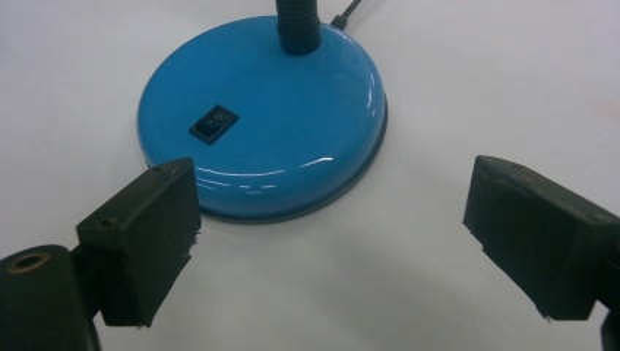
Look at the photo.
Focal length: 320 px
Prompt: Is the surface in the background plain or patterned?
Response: Plain

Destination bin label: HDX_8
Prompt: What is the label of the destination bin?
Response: HDX_8

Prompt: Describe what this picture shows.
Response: A round, glossy blue base with a black switch and a dark stem, which looks like part of a desk lamp, stands on a white surface beyond two dark gripper fingers.

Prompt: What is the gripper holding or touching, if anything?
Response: Nothing

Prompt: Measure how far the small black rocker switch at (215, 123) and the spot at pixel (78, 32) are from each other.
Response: Roughly 18.7 cm.

